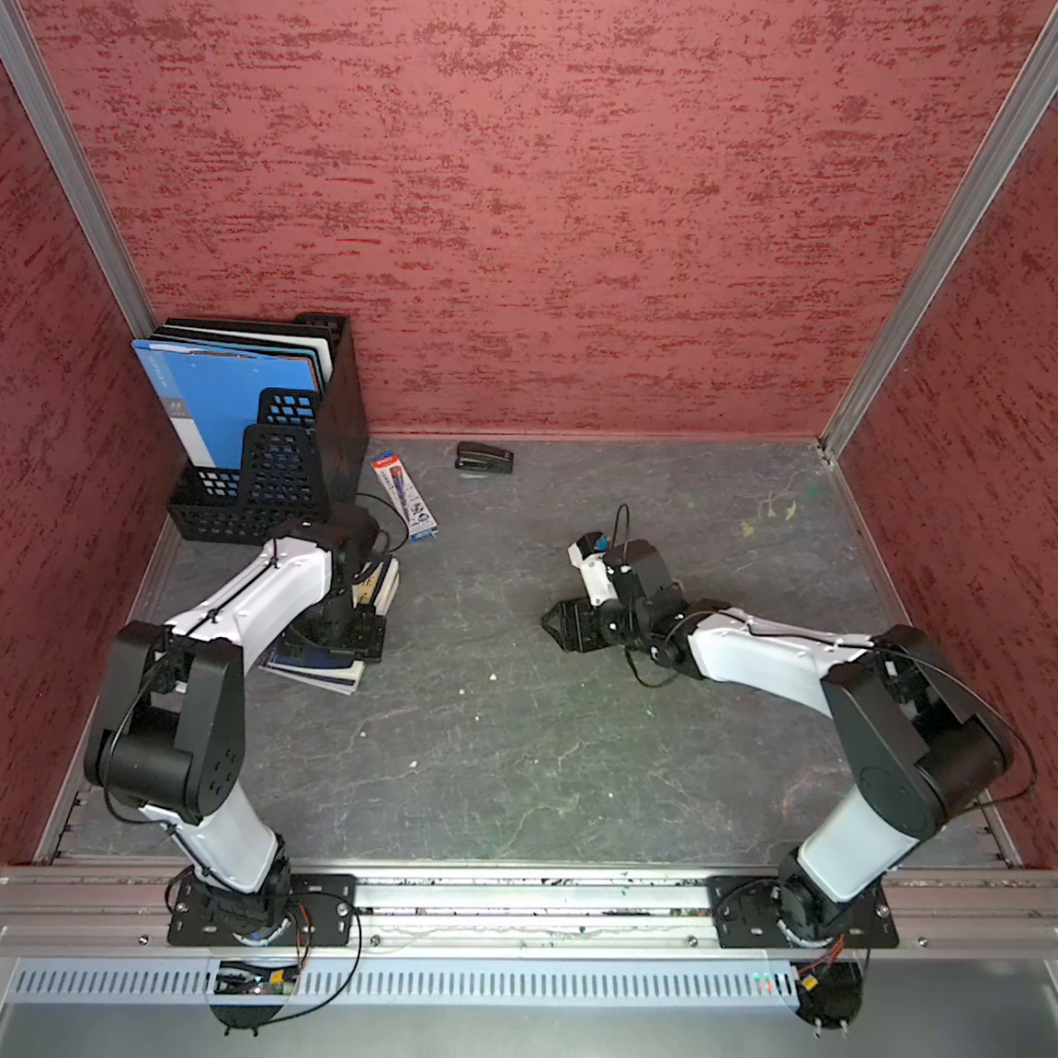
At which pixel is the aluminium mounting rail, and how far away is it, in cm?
(464, 915), 76.8 cm
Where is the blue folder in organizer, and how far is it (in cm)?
(211, 396), 94.0 cm
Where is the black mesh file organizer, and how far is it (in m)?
(308, 448), 0.875 m
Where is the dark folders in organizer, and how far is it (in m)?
(226, 334), 0.934 m
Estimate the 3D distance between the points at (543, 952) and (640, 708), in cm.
31.7
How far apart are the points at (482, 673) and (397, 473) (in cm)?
39.3
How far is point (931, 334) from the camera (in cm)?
101.4
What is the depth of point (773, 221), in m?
0.94
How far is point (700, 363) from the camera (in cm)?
112.9
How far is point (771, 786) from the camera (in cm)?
85.6
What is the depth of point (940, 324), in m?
1.00
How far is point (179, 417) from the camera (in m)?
0.98
